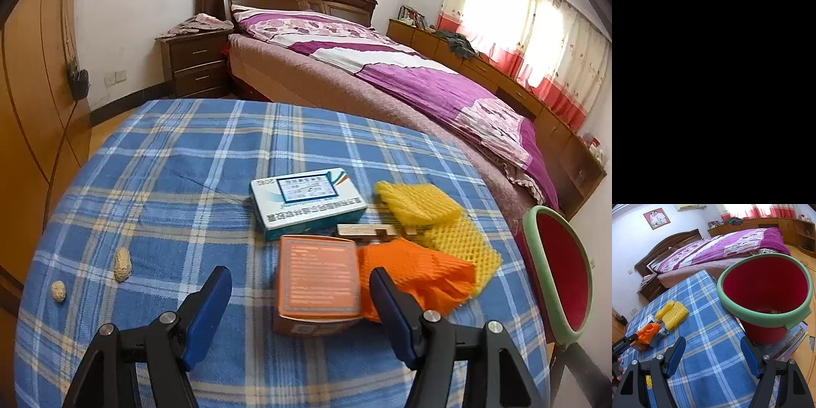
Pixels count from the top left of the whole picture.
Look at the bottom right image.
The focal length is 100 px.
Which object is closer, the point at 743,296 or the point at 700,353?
the point at 700,353

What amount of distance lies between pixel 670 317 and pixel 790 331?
448 mm

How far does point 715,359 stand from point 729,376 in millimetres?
40

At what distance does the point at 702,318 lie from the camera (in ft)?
0.725

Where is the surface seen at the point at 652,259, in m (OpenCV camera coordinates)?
(-1.318, -1.054, 1.614)

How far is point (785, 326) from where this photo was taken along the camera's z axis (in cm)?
13.3

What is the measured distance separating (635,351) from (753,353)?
1.270 ft

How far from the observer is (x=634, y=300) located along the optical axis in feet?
4.940

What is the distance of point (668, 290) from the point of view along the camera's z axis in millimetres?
449

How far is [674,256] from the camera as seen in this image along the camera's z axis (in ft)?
5.475

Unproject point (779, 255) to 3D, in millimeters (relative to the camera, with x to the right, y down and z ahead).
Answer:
(199, -160, 217)

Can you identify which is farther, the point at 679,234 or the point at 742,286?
the point at 679,234

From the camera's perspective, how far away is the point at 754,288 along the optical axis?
0.338 meters

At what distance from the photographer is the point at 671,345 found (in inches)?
7.92

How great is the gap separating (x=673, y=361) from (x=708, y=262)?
84.8 centimetres

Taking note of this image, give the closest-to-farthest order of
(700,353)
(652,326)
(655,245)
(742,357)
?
(742,357) → (700,353) → (652,326) → (655,245)

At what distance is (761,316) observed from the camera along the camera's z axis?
0.142 m
